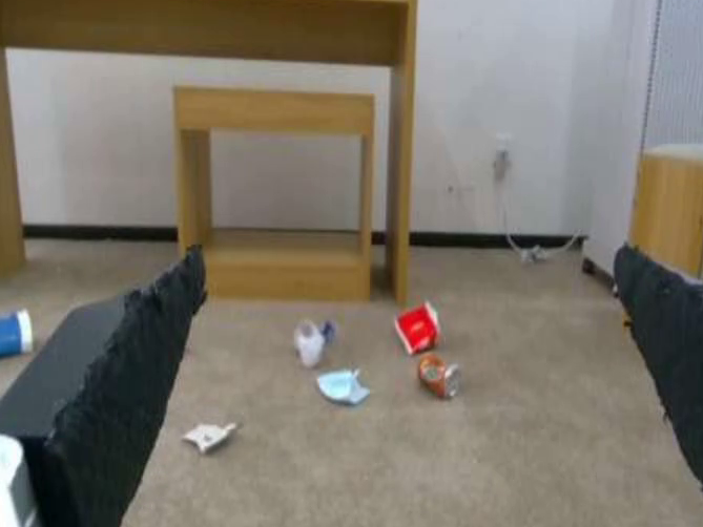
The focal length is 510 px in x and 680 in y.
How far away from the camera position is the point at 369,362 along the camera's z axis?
121.6cm

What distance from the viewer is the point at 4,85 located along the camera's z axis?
169.7cm

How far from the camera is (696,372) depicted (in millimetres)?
98

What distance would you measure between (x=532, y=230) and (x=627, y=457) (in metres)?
1.340

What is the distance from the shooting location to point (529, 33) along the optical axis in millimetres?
2037

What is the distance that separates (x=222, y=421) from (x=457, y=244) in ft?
4.623

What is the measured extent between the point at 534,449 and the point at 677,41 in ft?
3.835

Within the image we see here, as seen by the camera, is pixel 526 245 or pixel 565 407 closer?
pixel 565 407

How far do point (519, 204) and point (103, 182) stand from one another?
1.726 metres

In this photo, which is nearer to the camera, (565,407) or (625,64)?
(565,407)

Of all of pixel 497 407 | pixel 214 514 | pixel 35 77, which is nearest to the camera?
pixel 214 514

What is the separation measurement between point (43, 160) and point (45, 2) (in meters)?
0.543

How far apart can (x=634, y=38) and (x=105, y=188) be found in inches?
78.15

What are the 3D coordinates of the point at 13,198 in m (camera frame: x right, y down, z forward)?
(-1.151, -0.165, 1.741)

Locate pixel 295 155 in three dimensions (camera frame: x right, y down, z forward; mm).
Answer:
(-226, -329, 2062)

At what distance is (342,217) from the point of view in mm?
2104

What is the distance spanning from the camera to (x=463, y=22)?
202.8 cm

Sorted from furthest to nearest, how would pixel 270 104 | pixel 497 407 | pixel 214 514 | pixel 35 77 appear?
pixel 35 77, pixel 270 104, pixel 497 407, pixel 214 514

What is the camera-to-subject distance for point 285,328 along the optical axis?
136.9 cm

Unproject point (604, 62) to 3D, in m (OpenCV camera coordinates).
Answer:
(1.064, -0.635, 2.062)

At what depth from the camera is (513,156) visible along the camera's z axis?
211.7 cm

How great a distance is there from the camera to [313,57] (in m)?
1.744

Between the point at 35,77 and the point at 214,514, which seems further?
the point at 35,77
